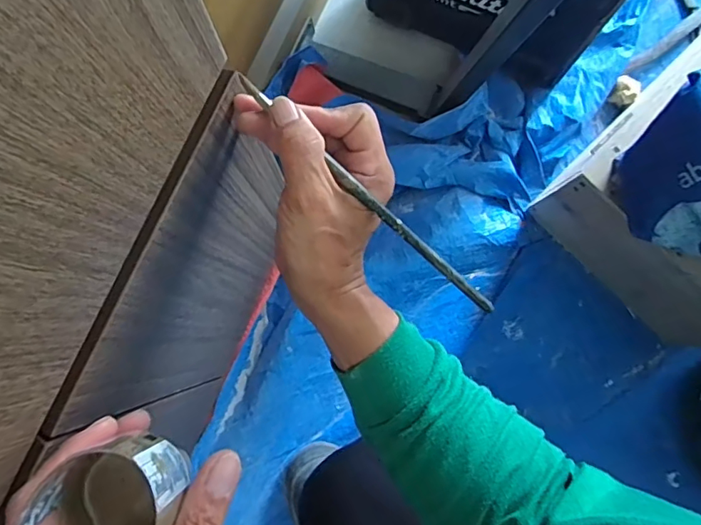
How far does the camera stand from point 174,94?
0.253 meters

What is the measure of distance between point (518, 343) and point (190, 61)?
62.3 centimetres

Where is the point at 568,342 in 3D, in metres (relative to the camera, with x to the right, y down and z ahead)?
(0.310, 0.111, 0.759)

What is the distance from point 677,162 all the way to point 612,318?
1.076 ft

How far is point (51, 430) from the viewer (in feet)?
0.936

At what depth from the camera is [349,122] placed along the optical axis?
1.015ft

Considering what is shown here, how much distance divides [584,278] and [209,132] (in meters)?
0.633

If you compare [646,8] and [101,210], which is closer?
[101,210]

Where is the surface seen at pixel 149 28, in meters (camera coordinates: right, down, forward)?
(-0.085, -0.099, 0.208)

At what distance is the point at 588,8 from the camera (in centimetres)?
57.8

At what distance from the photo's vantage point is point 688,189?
1.607 feet

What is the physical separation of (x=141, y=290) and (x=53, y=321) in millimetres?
83

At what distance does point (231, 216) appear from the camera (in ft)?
1.409

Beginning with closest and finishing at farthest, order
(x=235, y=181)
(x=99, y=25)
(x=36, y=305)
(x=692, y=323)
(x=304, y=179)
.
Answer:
1. (x=99, y=25)
2. (x=36, y=305)
3. (x=304, y=179)
4. (x=235, y=181)
5. (x=692, y=323)

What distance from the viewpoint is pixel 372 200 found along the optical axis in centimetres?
31.0

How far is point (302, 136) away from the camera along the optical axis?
28.7 centimetres

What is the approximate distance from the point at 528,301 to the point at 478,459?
0.453m

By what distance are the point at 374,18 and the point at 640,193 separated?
0.492 metres

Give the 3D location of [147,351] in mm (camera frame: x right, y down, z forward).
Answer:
(-145, 62, 379)

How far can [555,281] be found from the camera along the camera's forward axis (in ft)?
2.523

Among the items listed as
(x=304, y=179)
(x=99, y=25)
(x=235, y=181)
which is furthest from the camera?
(x=235, y=181)

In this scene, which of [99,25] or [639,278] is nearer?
[99,25]
